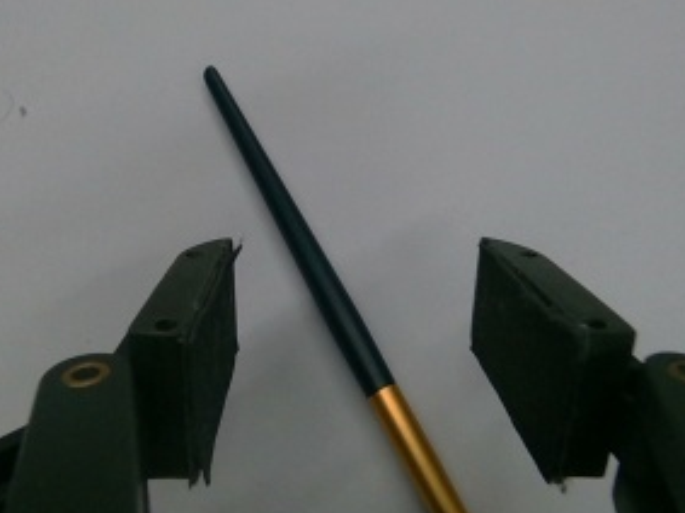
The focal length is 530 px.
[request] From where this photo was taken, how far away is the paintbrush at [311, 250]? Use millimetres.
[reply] 135 mm
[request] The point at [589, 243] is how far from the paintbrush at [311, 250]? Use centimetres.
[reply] 7.3 cm
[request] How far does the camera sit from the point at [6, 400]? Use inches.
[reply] 4.7 in
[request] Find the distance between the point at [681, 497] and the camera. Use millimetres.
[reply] 58 mm
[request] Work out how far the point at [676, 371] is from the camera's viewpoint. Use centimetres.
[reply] 7.0 cm
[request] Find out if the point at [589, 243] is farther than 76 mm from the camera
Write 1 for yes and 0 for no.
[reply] 1
